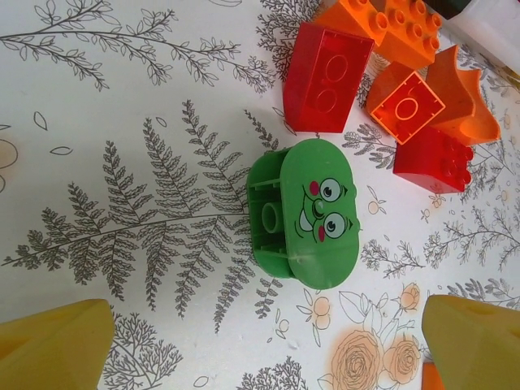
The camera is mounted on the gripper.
How wide is the rounded green face brick at (314, 251) from the gripper's point of view (mm)?
Answer: Around 47 mm.
Estimate depth: the rounded green face brick at (314, 251). [mm]
Answer: Around 129 mm.
